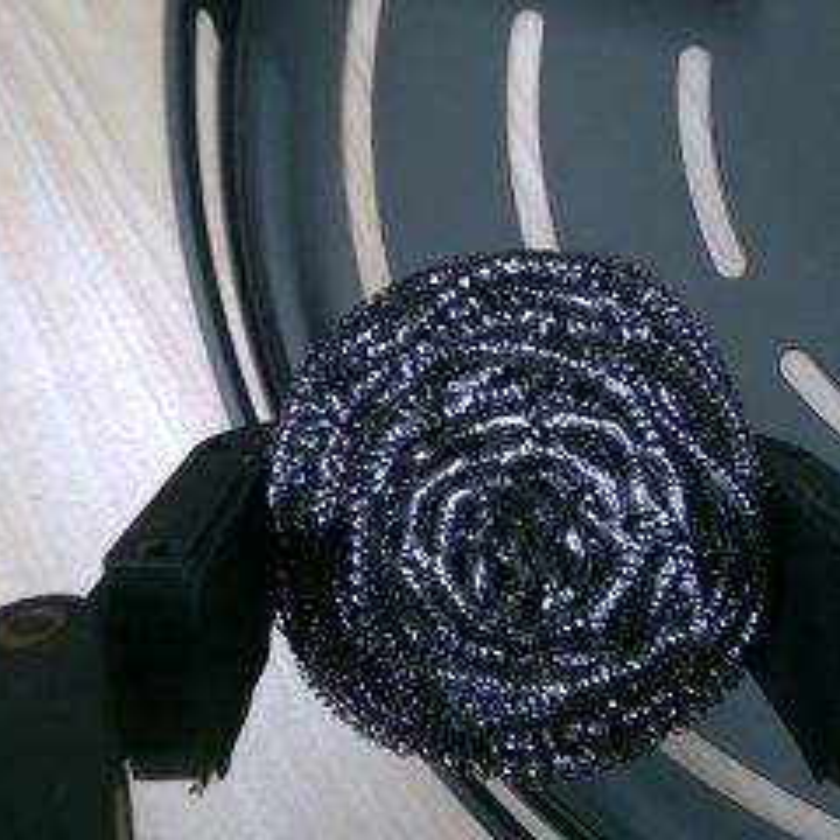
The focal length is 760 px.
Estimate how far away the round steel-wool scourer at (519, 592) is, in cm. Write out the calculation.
True span ≈ 5.5 cm
Endpoints: (519, 253), (519, 778)
Span in the image = 778 - 253 = 525 px
Depth = focal length × true span / span in the image = 760 × 5.5 / 525 = 8.0 cm
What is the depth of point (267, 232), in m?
0.185
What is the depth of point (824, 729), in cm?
7.3
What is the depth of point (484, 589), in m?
0.077
